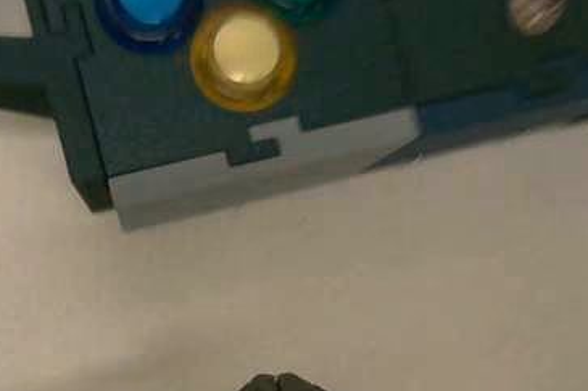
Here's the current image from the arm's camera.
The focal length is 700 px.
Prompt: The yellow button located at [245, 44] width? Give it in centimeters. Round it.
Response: 3

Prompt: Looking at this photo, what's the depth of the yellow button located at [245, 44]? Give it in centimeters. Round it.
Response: 21

